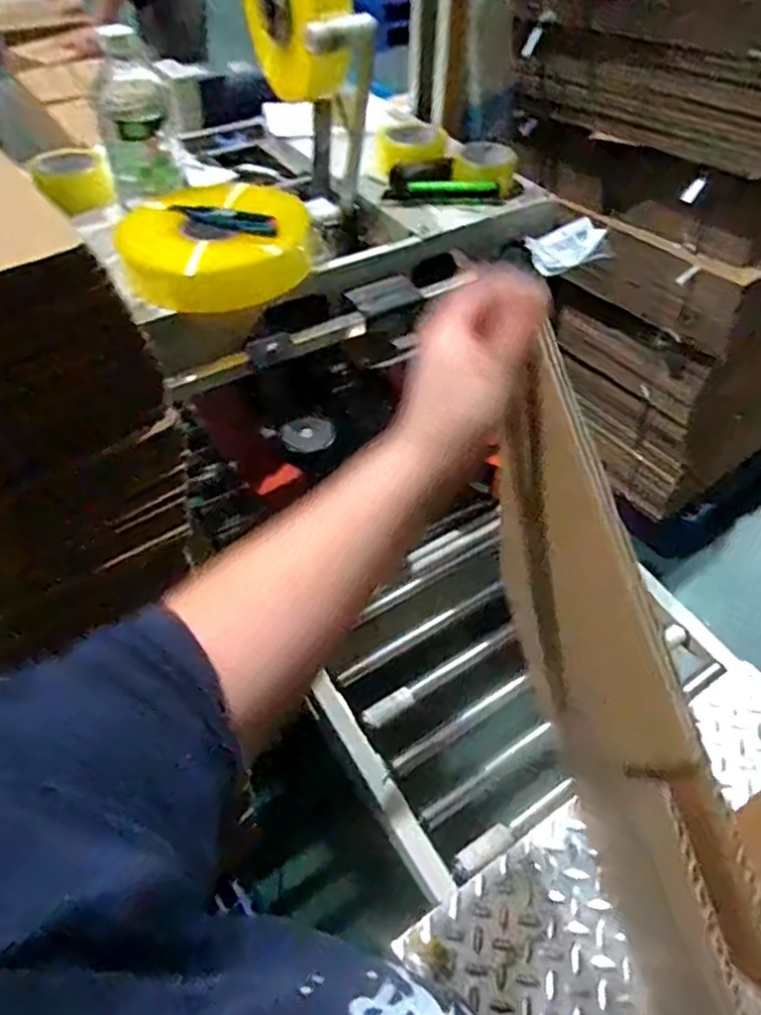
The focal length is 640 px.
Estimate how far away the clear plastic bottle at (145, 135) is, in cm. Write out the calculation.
Opposite edges: (123, 66), (154, 198)
Actual span ~ 17.3 cm
Apparent span = sqrt((154 - 123)**2 + (198 - 66)**2) = 136 px
Distance = focal length * actual span / apparent span = 640 * 17.3 / 136 = 81.4 cm
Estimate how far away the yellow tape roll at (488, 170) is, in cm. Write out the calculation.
Opposite edges: (453, 156), (514, 173)
Actual span ~ 9.7 cm
Apparent span = sqrt((514 - 453)**2 + (173 - 156)**2) = 63 px
Distance = focal length * actual span / apparent span = 640 * 9.7 / 63 = 98.5 cm
